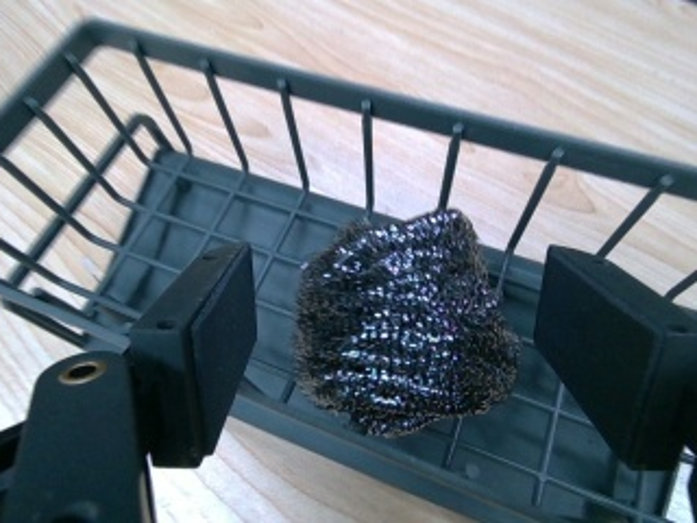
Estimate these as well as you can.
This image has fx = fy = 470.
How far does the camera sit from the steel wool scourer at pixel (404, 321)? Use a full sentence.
The depth at the steel wool scourer at pixel (404, 321) is 10.4 centimetres.

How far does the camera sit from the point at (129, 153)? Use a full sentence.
The depth at the point at (129, 153) is 26.4 centimetres.

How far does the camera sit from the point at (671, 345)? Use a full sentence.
The depth at the point at (671, 345) is 6.7 centimetres.

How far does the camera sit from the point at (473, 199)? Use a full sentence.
The depth at the point at (473, 199) is 23.4 centimetres.

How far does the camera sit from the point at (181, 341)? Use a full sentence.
The depth at the point at (181, 341) is 6.9 centimetres.

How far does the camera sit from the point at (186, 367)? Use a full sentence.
The depth at the point at (186, 367) is 7.0 centimetres.

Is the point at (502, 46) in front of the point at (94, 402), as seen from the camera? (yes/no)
No.

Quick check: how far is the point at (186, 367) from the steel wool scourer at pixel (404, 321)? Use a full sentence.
The Euclidean distance from the point at (186, 367) to the steel wool scourer at pixel (404, 321) measures 5.0 centimetres.

